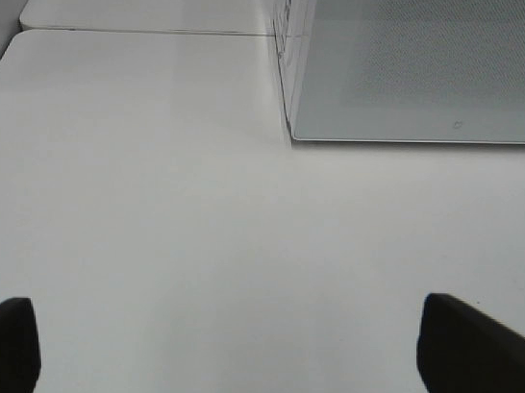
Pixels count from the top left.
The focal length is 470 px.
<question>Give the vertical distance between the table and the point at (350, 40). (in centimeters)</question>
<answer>~13.2 cm</answer>
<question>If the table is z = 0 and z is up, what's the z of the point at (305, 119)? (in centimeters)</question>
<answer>~4.2 cm</answer>
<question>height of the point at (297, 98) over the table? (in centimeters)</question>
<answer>~6.5 cm</answer>
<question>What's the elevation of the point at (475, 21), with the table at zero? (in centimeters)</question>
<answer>~14.8 cm</answer>
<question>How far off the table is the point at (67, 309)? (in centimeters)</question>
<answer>~0.0 cm</answer>
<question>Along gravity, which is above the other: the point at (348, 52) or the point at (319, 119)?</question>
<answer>the point at (348, 52)</answer>
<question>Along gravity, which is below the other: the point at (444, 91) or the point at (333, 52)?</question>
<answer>the point at (444, 91)</answer>
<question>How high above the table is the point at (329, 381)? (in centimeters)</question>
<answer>~0.0 cm</answer>
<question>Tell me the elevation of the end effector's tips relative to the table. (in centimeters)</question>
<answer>~23.3 cm</answer>
